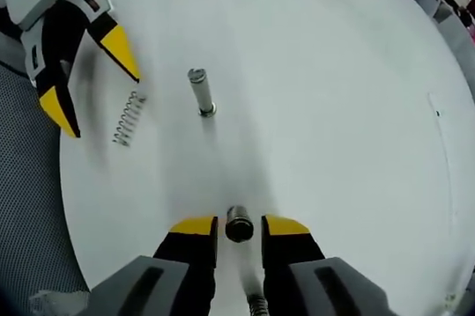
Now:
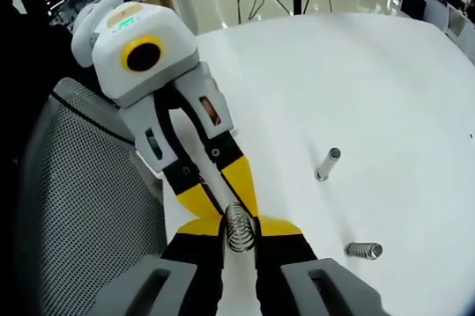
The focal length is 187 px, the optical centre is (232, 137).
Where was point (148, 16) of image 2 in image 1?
moved
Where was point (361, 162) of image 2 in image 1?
[267, 102]
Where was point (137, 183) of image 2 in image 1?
[42, 123]
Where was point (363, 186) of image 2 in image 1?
[264, 133]
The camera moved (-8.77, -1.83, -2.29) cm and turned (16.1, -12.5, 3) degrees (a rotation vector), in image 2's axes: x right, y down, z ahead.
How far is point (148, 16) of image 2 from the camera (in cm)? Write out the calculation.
Match in image 1: it moved, so can't triangulate
Depth by eye ≈ 8.0 cm
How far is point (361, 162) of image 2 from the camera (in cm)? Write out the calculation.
Match in image 1: (267, 102)
Lens distortion: too large to triangulate
Depth by eye ≈ 18.8 cm
